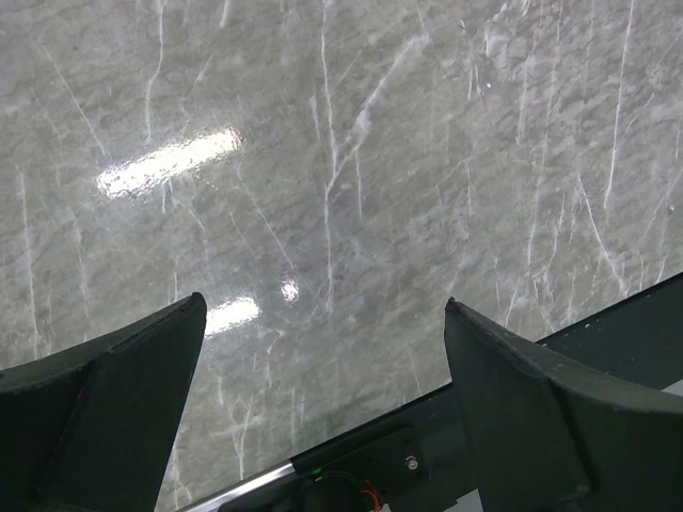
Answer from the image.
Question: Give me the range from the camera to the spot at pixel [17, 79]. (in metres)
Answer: ~0.30 metres.

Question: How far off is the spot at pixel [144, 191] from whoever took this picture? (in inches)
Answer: ~13 inches.

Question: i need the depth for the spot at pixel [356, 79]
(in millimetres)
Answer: ~345 millimetres.

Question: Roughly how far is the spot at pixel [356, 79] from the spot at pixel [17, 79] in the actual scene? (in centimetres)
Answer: ~25 centimetres.

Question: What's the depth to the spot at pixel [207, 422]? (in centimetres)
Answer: ~37 centimetres.

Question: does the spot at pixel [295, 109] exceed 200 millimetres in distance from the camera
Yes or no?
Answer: Yes.

